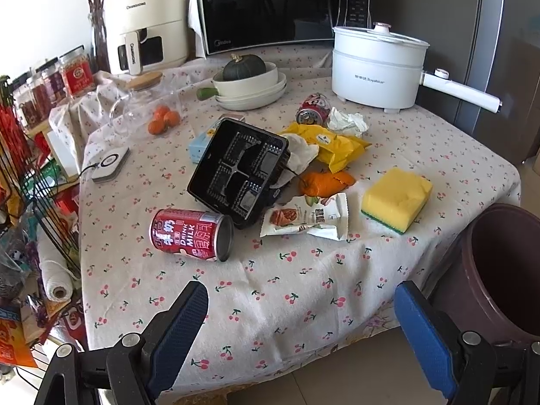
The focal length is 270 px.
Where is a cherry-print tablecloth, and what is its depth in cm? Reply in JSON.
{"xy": [293, 279], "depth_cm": 26.0}
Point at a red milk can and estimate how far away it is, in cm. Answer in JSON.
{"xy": [192, 234], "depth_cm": 25.3}
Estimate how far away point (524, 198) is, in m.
0.781
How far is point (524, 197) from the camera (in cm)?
78.5
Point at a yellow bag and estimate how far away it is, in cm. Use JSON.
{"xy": [332, 141], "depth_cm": 37.7}
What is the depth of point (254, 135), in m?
0.320
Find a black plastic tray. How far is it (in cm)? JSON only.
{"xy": [239, 174], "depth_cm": 32.3}
